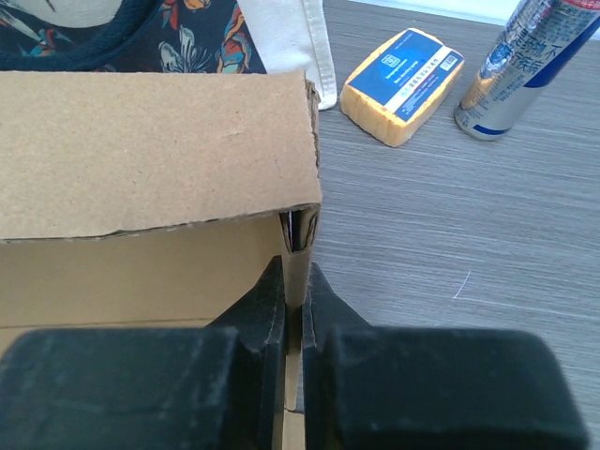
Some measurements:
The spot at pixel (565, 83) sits 37.3cm from the camera.
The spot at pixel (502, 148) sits 32.9cm from the camera.
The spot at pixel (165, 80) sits 10.0cm from the camera.
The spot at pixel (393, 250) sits 28.0cm from the camera.
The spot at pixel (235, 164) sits 8.5cm from the camera.
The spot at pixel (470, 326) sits 25.7cm from the camera.
